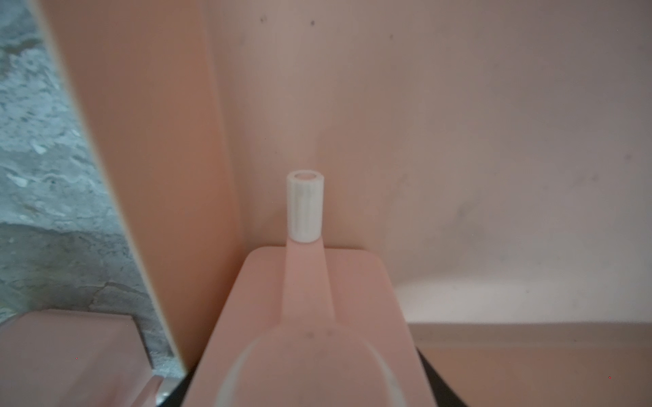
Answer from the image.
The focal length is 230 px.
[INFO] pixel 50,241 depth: 0.10 metres
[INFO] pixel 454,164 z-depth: 0.08 metres
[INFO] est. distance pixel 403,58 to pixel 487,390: 0.14 metres
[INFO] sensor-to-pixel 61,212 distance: 0.10 metres
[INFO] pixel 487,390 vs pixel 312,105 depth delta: 0.03 metres
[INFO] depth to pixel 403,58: 0.07 metres
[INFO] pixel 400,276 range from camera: 0.10 metres
